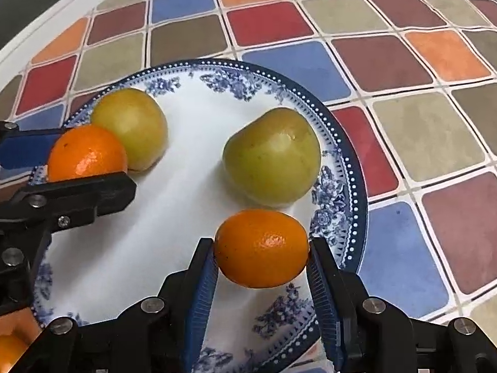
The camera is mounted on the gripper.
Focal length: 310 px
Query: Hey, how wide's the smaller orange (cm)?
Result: 3.4 centimeters
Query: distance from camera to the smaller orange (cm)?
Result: 10.3 centimeters
